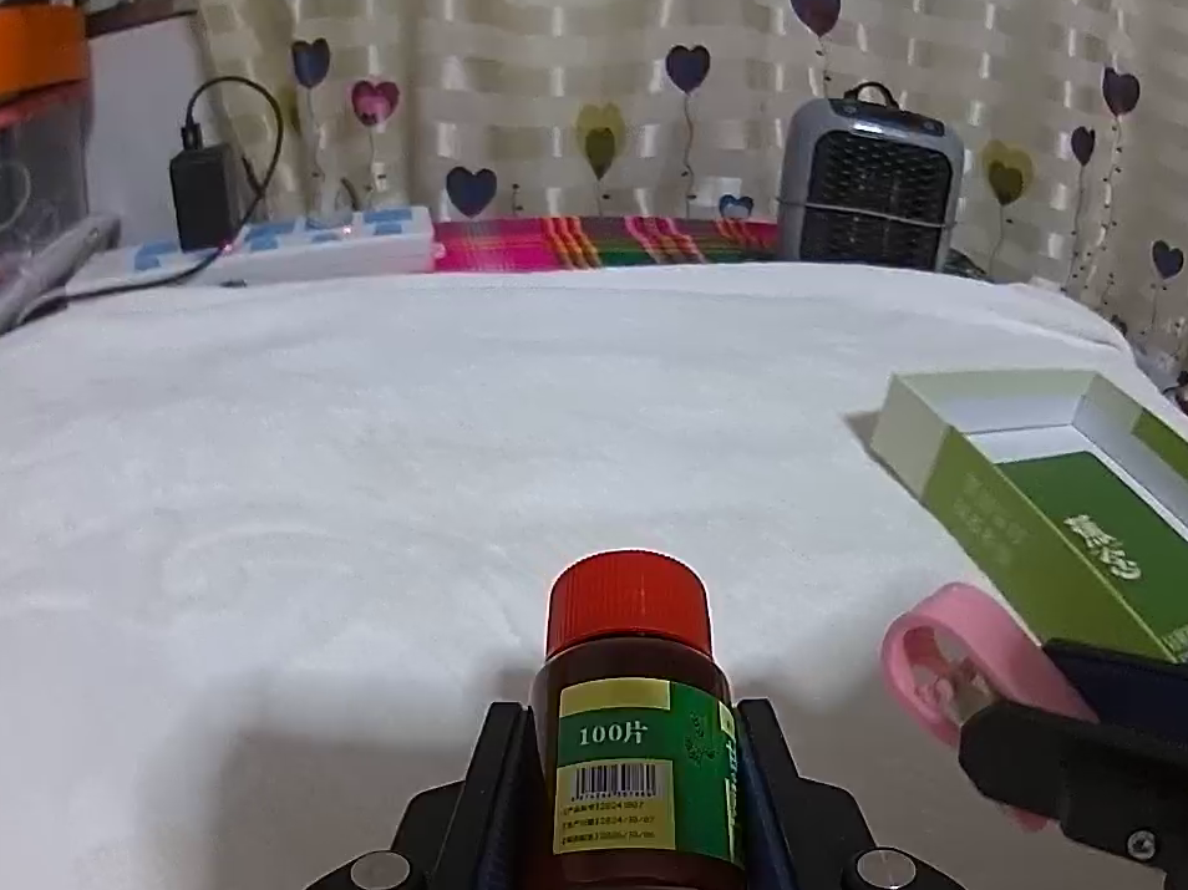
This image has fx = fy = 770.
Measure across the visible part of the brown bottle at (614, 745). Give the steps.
Physical size ≈ 2.5 cm
Edges: (539, 745), (735, 745)
Size in the image = 735 - 539 = 196 px
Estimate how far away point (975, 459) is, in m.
0.251
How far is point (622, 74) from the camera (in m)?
0.605
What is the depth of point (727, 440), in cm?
30.8
